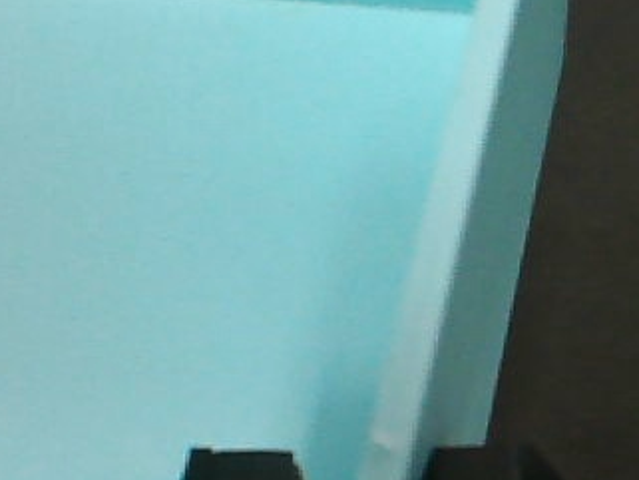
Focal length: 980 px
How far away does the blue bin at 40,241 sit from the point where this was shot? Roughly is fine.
The blue bin at 40,241 sits about 0.22 meters away.
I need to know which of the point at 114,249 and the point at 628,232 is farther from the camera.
Farther: the point at 628,232
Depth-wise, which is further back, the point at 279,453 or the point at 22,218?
Farther: the point at 22,218
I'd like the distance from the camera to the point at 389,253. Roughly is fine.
I'd estimate 0.22 meters.
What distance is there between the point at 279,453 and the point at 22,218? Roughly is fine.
Best guess: 0.13 meters.
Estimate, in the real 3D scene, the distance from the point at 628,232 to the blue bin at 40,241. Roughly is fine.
Somewhere around 0.45 meters.
